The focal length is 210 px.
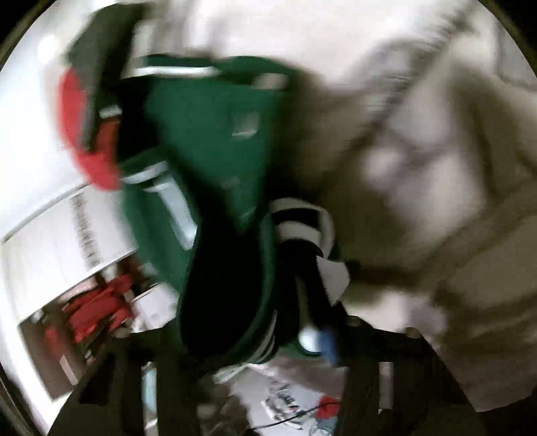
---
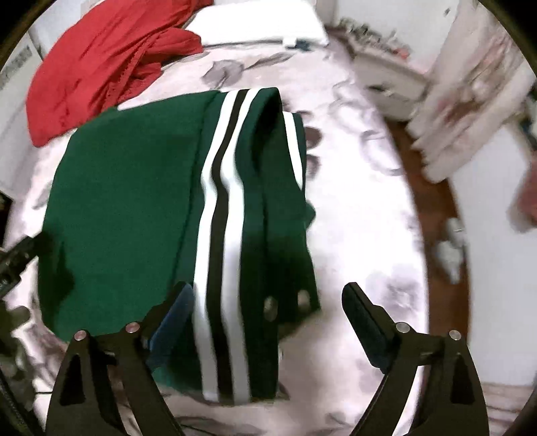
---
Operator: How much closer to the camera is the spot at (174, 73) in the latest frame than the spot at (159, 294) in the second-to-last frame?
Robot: 1.48 metres
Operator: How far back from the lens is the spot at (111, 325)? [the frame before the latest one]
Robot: about 1.65 metres
